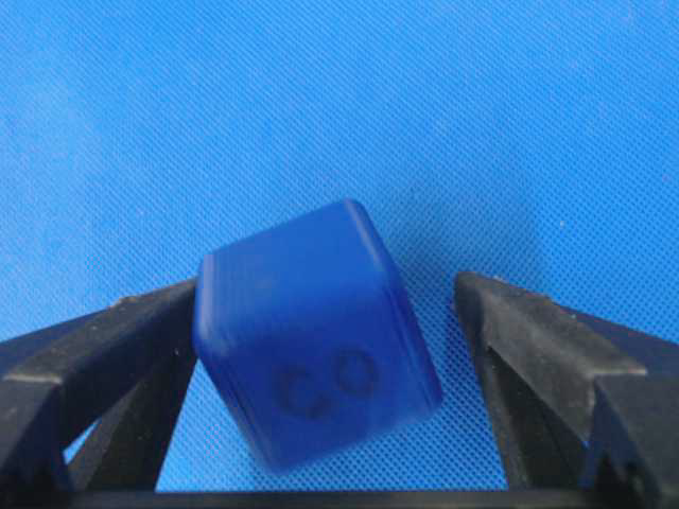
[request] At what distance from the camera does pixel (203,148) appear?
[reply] 191 millimeters.
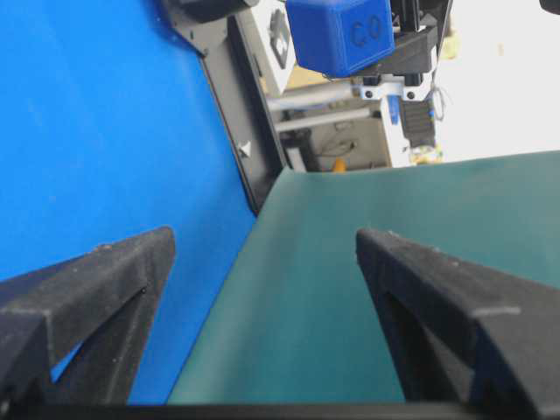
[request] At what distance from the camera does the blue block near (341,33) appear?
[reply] 284 millimeters.
